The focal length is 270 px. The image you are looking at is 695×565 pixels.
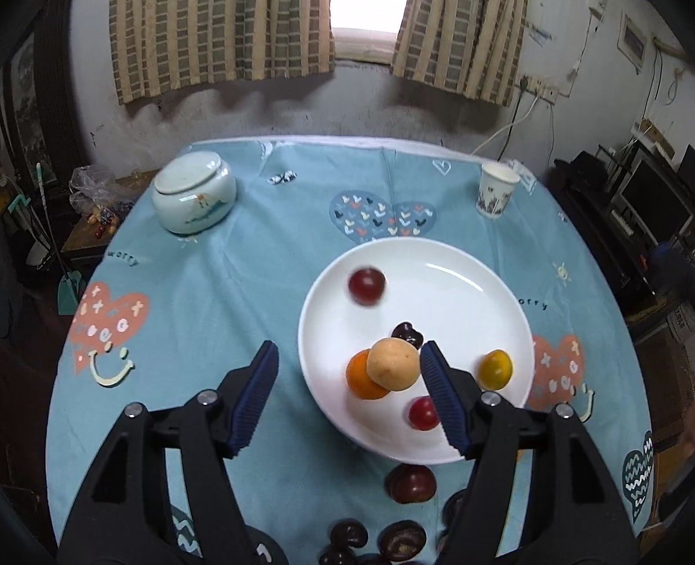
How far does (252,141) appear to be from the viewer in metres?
0.513

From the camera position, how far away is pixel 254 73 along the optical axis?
593 millimetres

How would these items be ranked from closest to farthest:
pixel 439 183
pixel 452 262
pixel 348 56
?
pixel 452 262
pixel 439 183
pixel 348 56

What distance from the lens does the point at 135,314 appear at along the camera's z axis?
10.14 inches

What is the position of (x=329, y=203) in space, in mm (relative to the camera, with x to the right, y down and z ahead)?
(-29, -122, 405)

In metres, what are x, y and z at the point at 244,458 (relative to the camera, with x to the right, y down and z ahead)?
(-0.092, 0.160, 0.194)

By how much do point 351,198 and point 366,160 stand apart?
0.121 m

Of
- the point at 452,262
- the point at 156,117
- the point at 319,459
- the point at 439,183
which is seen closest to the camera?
the point at 319,459

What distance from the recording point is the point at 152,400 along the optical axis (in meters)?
0.207

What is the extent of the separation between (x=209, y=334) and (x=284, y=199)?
0.770ft

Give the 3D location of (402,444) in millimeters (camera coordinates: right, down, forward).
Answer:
(48, 143, 204)

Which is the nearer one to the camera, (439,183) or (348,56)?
(439,183)

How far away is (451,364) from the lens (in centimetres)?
26.2

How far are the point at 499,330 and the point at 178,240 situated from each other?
0.448 metres

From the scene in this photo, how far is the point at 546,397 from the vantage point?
0.788ft

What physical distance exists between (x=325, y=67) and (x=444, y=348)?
91.3 centimetres

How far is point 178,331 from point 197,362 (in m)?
0.045

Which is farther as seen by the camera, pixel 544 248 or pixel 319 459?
pixel 544 248

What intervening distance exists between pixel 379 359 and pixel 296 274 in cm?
16.5

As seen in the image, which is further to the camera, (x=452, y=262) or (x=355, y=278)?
(x=452, y=262)

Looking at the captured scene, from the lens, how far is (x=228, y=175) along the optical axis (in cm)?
34.8

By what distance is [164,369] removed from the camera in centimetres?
23.0

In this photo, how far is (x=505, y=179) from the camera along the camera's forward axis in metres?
0.365
